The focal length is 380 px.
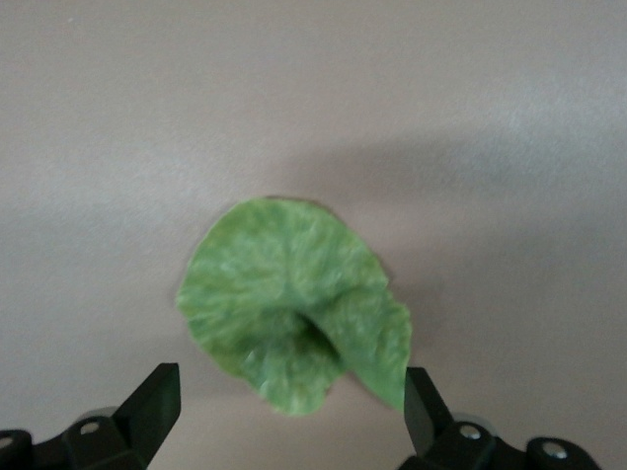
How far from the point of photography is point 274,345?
0.204 meters

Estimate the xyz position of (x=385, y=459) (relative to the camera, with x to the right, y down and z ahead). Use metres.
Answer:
(0.042, 0.132, 0.221)

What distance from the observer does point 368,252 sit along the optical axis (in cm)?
19.5

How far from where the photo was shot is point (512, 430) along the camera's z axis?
218mm

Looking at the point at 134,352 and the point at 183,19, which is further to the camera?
the point at 134,352

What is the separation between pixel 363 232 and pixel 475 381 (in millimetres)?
108

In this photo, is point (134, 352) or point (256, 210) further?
point (134, 352)

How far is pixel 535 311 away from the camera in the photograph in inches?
8.22

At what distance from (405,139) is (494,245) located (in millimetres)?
74

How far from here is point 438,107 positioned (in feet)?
0.638

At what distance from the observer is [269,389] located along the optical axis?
0.209 m

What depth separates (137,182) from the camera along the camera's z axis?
200mm

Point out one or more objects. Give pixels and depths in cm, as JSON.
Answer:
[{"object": "lettuce", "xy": [294, 321], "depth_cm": 20.2}]

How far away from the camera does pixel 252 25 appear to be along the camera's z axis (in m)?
0.190

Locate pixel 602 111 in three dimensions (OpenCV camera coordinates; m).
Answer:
(0.149, -0.064, 0.194)

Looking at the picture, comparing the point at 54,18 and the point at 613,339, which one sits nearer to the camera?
the point at 54,18

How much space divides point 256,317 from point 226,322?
0.016 metres

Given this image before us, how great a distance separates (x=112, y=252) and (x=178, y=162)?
0.061 metres
